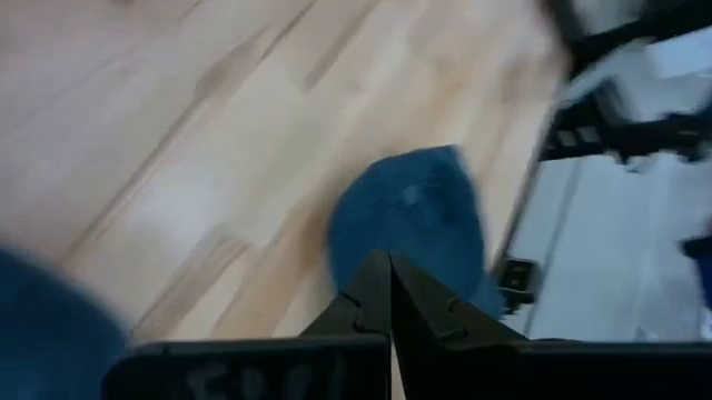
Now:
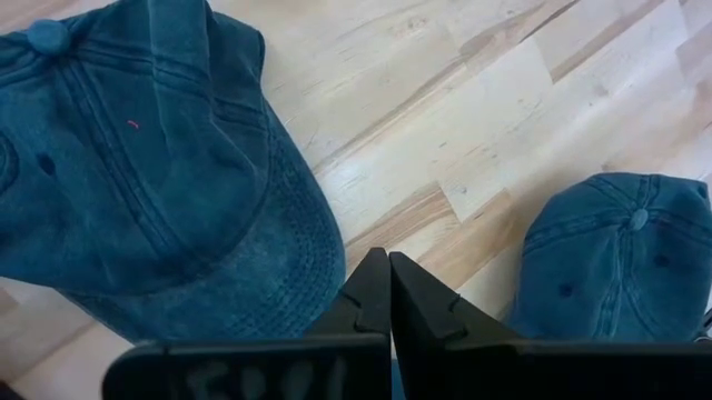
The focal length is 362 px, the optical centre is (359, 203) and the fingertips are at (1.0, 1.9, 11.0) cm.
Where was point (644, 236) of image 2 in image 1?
[423, 204]
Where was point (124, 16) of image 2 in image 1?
out of view
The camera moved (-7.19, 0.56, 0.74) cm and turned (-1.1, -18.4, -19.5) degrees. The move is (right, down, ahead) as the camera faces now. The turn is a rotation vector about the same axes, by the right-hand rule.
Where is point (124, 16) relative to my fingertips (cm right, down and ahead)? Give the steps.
Match in image 1: out of view, so can't triangulate
Estimated depth ≈ 18.4 cm
Right of the camera ≈ -12.1 cm
Down from the camera ≈ -9.7 cm
From the fingertips = (right, down, depth) - fingertips = (-12.1, -9.7, 18.4) - (1.0, 1.9, 11.0) = (-13.1, -11.6, 7.4) cm
Between the fingers? no
